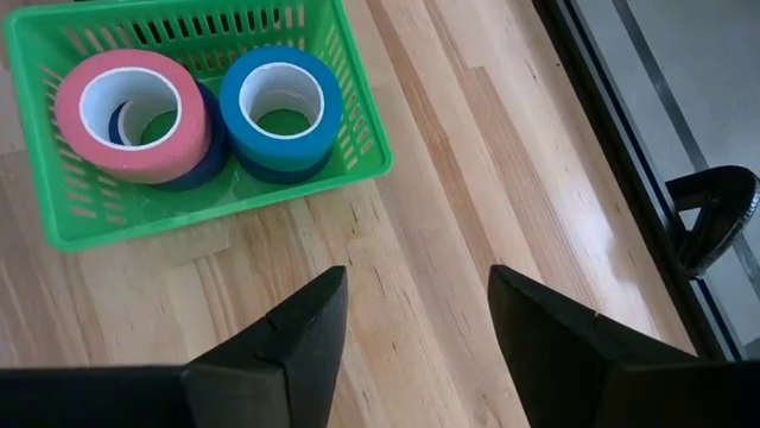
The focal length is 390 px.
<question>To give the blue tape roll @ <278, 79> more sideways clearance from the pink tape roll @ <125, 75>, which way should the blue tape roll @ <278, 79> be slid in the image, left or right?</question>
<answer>Right</answer>
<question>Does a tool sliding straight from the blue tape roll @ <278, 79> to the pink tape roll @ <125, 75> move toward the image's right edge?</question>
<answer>No</answer>
